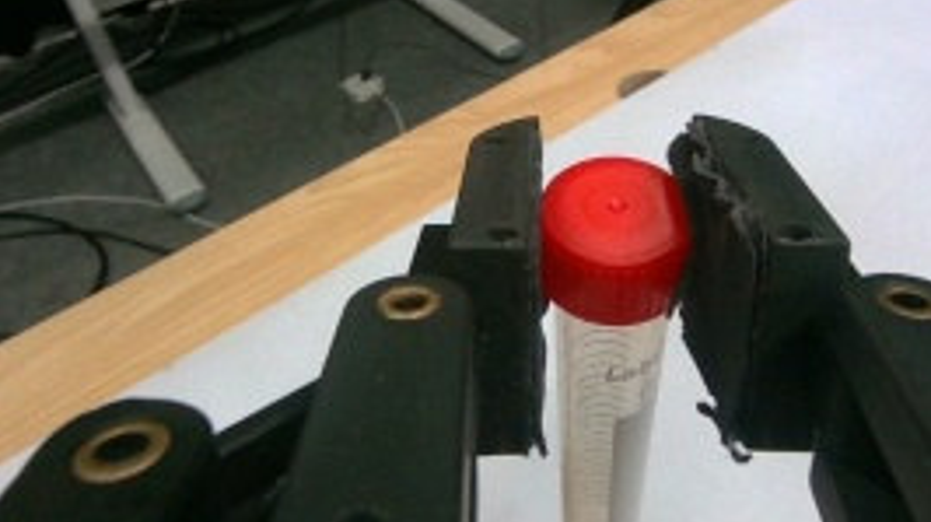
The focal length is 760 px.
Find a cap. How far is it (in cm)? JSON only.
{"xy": [617, 236], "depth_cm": 9.2}
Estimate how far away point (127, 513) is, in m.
0.051
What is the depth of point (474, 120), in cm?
52.7
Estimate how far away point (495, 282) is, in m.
0.075
